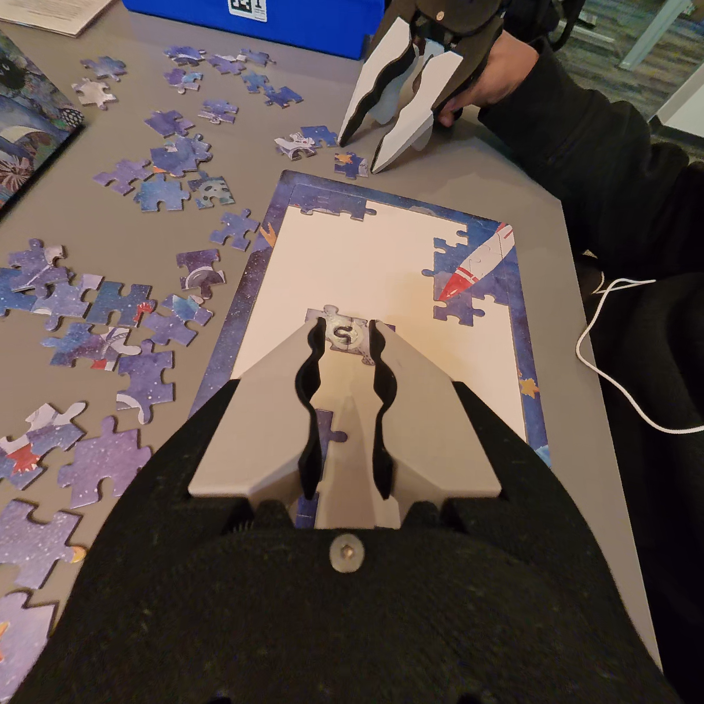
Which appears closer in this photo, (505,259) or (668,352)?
(668,352)

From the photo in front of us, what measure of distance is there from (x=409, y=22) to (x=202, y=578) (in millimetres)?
375

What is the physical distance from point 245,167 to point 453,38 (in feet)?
0.65

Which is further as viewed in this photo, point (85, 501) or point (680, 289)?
point (680, 289)

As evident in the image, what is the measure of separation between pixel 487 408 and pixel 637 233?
33.6 centimetres

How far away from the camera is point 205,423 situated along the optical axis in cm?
7.9

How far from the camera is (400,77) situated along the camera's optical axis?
0.28m

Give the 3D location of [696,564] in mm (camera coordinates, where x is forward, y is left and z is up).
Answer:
(161, -187, -116)

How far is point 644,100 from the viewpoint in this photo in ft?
7.65

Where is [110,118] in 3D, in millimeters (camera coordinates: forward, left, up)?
(251, 205, 198)

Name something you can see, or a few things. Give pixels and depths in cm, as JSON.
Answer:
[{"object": "puzzle tray", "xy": [244, 304], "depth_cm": 19.6}]

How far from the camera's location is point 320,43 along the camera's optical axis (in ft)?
1.16

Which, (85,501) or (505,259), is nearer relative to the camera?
(85,501)

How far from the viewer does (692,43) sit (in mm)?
3171

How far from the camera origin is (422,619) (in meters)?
0.04

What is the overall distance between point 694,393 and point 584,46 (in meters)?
4.22

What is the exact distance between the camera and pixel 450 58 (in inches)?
9.33

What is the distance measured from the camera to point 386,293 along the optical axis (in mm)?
221
